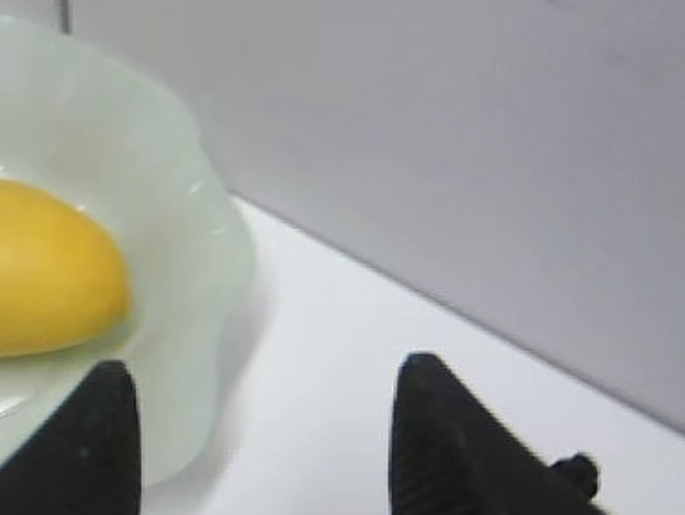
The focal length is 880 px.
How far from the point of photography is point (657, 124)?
26.5cm

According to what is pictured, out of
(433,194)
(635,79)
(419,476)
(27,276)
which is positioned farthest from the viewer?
(433,194)

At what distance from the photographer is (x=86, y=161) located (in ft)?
1.175

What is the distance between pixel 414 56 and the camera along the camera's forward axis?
0.283m

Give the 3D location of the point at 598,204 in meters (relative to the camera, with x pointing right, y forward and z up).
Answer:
(0.085, 0.300, 0.018)

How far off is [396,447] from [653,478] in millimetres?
284

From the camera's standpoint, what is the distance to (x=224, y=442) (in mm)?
333

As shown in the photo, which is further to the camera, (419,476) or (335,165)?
(335,165)

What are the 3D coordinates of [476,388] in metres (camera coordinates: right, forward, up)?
(0.056, 0.372, -0.055)

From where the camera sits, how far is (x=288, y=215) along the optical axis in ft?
1.266

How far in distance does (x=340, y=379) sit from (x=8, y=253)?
5.53 inches

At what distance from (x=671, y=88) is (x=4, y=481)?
0.220 metres

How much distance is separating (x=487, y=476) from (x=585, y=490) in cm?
14.7

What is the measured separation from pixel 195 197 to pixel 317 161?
0.050 metres

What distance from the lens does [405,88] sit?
296 millimetres

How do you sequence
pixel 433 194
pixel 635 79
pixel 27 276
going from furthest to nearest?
pixel 433 194 → pixel 27 276 → pixel 635 79

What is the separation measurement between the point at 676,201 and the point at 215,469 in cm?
18.5

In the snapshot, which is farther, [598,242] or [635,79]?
[598,242]

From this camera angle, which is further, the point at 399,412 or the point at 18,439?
the point at 18,439

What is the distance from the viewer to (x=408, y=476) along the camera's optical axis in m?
0.114

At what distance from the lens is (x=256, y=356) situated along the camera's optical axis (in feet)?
1.162

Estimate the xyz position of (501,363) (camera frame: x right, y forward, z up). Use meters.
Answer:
(0.067, 0.381, -0.045)

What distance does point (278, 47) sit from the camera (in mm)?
307
